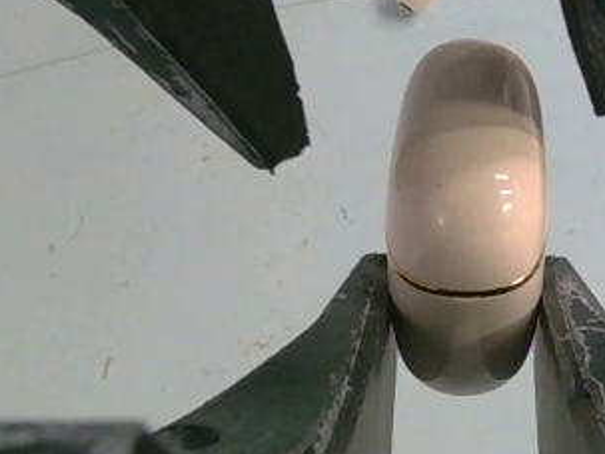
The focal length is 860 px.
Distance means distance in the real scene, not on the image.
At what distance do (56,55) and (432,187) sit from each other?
27.5 centimetres

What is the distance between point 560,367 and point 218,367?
24.7 centimetres

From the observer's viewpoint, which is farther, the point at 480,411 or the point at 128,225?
the point at 128,225

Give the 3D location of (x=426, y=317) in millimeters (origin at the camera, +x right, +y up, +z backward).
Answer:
(17, -12, -116)

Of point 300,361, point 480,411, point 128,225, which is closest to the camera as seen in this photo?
point 300,361

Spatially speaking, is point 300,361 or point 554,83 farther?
point 554,83

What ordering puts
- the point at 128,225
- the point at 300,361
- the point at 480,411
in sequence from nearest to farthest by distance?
the point at 300,361, the point at 480,411, the point at 128,225

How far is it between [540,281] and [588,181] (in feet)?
0.757

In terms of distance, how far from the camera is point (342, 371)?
0.320ft

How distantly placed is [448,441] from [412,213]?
22.8 centimetres

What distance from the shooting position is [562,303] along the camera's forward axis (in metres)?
0.116

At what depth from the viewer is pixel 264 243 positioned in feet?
1.110

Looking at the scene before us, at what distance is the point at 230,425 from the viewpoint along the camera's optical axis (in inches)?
3.28

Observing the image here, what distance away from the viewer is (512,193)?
0.109 meters

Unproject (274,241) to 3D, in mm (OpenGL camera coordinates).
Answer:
(-9, -5, -338)

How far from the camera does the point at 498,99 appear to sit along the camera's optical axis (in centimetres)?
11.7

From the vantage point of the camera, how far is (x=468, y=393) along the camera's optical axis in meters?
0.124

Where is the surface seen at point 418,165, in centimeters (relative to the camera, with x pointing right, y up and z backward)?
(1.6, 0.8, -11.4)

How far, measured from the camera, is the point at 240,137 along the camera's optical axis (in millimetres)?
128

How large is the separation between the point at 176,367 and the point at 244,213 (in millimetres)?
61

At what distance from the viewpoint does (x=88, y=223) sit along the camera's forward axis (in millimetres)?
345

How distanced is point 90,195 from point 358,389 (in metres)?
0.269
